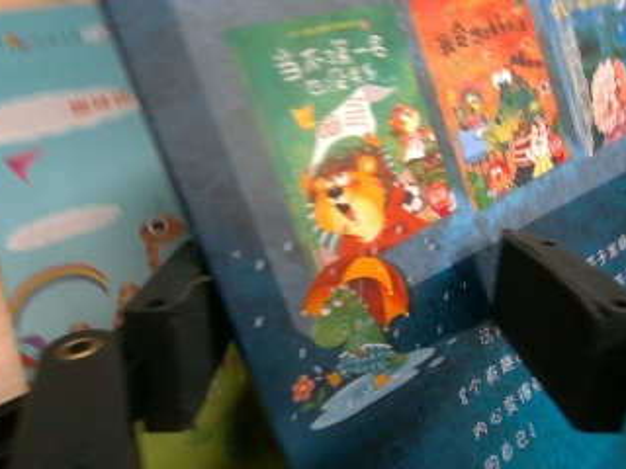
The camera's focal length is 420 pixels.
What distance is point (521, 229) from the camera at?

0.114 meters

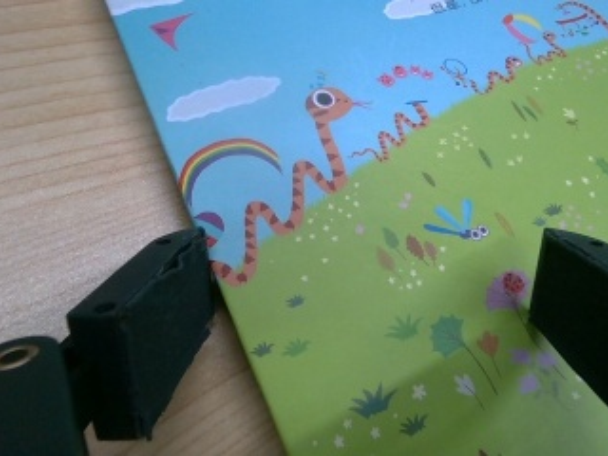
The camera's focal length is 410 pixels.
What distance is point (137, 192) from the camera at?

0.113 meters

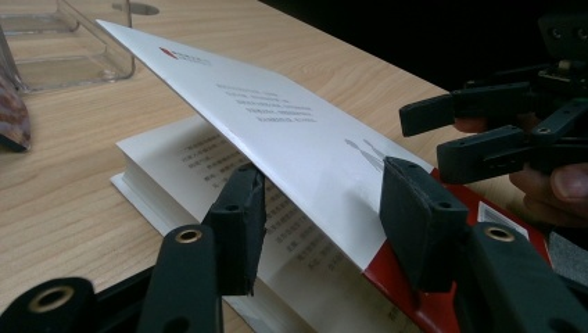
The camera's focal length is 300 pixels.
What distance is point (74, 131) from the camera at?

0.199 meters

